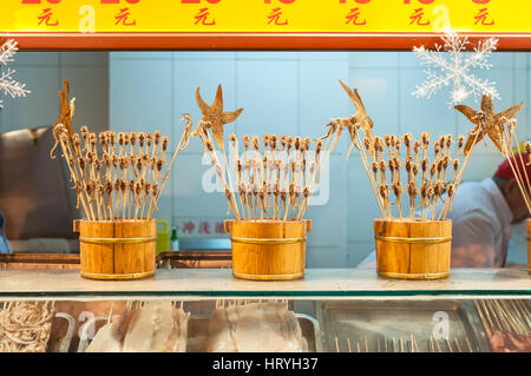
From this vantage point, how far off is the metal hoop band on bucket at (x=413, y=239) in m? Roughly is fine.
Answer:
roughly 1.3m
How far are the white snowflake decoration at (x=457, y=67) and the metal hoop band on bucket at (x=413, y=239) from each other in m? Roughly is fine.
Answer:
roughly 0.4m
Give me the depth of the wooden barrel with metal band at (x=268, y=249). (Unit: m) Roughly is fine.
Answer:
roughly 1.3m
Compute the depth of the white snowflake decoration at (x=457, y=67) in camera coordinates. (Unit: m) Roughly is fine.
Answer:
roughly 1.4m
